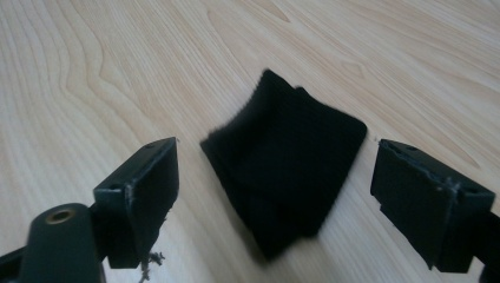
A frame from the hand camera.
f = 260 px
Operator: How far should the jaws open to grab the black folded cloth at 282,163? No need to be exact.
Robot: 8 cm
